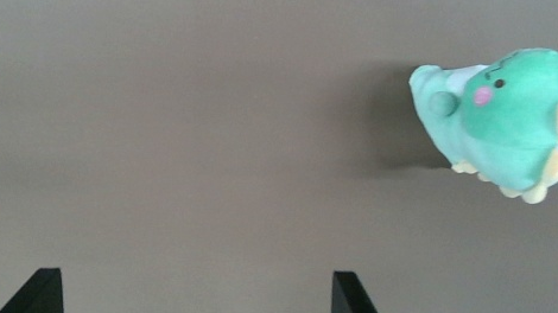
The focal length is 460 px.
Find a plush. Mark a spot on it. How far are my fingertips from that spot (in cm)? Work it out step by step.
Where the fingertips would meet: pixel (201, 282), depth ≈ 16.4 cm
Plush: pixel (514, 121), depth ≈ 37.5 cm
Forward = object depth − fingertip depth = 37.5 − 16.4 = 21.1 cm
Right of the fingertips ≈ 24.3 cm
Down from the fingertips ≈ -5.5 cm
Total distance = √(forward² + right² + down²) = √(21.1² + 24.3² + (-5.5)²) = 32.6 cm
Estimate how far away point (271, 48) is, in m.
0.535
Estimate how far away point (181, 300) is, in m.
0.626
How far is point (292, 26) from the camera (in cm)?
52.8
